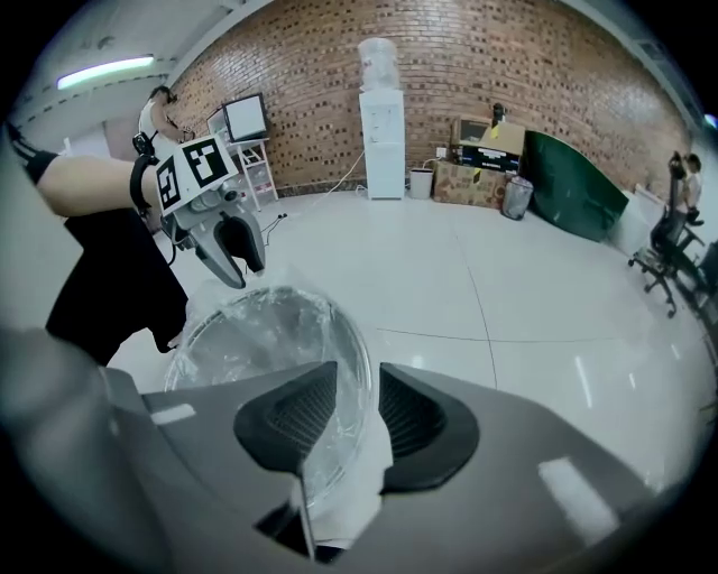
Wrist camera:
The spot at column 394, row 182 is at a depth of 122 centimetres.
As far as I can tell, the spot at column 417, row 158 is 137 centimetres from the camera.
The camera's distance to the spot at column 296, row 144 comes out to 147 centimetres.
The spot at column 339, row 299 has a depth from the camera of 59 centimetres.
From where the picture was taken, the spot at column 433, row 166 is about 128 centimetres away.
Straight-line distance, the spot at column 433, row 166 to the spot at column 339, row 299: 149 centimetres.
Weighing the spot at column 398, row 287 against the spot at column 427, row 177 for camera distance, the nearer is the spot at column 398, row 287.
